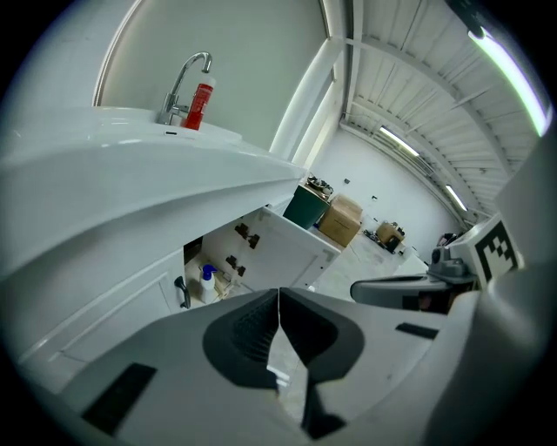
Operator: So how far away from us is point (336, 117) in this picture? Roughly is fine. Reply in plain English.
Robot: Approximately 2.76 m.
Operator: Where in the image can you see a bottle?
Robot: (206, 280)
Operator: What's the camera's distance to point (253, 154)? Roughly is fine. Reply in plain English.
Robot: Maybe 0.17 m.
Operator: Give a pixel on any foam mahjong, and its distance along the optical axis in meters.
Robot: I can't find the foam mahjong in this picture.
